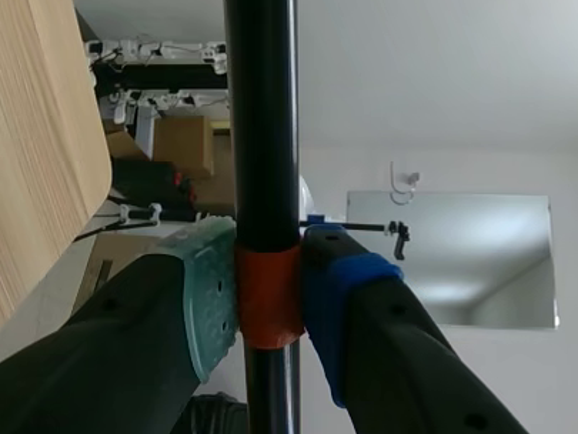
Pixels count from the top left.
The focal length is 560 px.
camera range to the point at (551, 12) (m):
1.63
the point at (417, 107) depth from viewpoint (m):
2.30
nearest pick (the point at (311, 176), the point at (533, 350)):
point at (533, 350)
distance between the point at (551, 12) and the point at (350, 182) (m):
1.30
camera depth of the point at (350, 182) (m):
2.75
